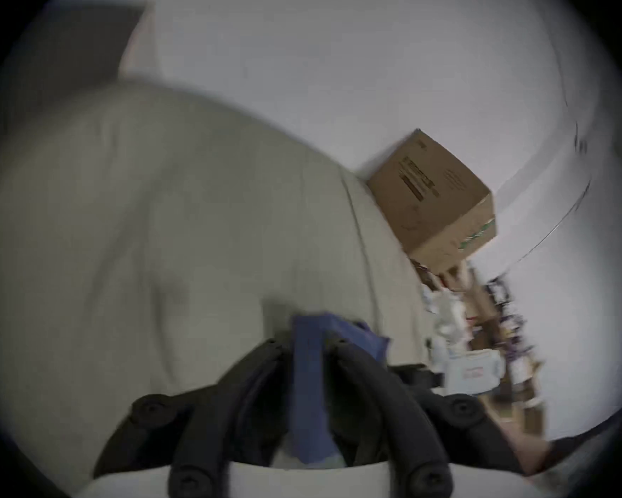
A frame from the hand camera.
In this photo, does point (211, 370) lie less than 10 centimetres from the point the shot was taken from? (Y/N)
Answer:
N
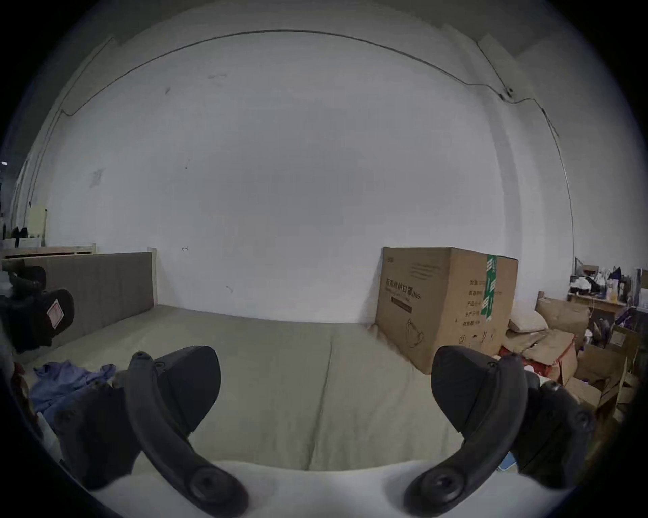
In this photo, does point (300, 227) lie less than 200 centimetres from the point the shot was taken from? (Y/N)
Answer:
Y
